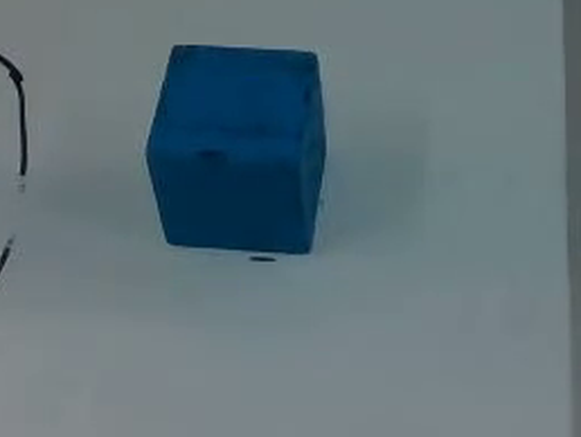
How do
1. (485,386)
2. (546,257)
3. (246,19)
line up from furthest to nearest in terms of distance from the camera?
1. (246,19)
2. (546,257)
3. (485,386)

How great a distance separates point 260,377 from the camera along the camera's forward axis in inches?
17.13

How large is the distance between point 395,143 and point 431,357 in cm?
9.1

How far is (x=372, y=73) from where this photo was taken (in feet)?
1.68

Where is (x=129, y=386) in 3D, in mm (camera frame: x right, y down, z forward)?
(-50, 53, 438)

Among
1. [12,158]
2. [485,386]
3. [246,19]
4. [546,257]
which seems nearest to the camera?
[485,386]

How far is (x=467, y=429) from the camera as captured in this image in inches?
16.40

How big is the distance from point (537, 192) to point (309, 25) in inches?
4.68

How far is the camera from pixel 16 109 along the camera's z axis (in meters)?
0.52

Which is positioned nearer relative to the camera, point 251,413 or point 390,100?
point 251,413

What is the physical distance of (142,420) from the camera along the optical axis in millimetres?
430

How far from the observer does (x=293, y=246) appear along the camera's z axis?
460 millimetres

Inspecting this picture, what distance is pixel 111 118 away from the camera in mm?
510

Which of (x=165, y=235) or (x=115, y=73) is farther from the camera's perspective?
(x=115, y=73)

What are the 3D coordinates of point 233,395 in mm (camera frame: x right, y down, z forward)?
(-18, 55, 432)

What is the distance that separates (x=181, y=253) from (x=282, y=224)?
0.131ft

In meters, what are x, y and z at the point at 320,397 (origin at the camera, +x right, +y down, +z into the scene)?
(0.010, 0.056, 0.428)

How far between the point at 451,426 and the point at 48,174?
0.575ft

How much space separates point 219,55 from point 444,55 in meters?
0.10

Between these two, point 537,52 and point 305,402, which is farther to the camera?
point 537,52

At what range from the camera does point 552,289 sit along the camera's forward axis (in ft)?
1.46

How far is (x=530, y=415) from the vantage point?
1.368 ft

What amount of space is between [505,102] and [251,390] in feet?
0.48
